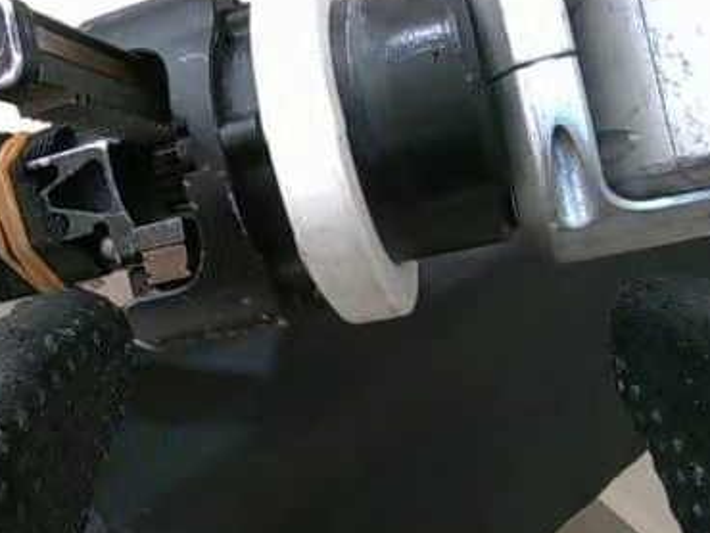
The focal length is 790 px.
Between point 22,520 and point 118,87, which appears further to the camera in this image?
point 118,87

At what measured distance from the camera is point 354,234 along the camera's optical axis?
0.333 feet

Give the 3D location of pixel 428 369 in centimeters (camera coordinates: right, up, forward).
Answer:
(2.1, -3.0, 22.9)

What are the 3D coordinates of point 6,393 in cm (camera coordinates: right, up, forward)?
(-3.1, -1.1, 6.8)

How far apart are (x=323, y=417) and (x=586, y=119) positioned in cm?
13.1

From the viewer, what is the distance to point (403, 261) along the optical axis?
0.119 m

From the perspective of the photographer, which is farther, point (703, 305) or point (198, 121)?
point (198, 121)

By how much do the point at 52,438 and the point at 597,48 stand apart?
8.4 centimetres

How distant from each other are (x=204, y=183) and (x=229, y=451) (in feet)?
0.348

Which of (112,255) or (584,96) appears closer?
(584,96)

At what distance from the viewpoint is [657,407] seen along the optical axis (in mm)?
91

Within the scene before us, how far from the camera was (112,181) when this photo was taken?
0.116 m

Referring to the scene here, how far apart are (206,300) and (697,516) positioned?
0.235ft

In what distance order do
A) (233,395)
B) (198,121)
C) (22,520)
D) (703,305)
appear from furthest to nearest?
(233,395) → (198,121) → (703,305) → (22,520)

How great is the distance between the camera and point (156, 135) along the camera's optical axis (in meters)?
0.115

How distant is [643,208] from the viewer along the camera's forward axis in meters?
0.103

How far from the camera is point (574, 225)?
0.102 metres

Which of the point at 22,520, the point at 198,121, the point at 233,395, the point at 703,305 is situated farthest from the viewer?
the point at 233,395

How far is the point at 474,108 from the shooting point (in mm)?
104

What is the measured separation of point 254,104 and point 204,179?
0.013 m

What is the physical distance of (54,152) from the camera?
12.3 centimetres

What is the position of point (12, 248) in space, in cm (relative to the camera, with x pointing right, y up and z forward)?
(-5.8, 0.3, 12.9)

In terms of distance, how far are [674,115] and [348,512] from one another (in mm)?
149
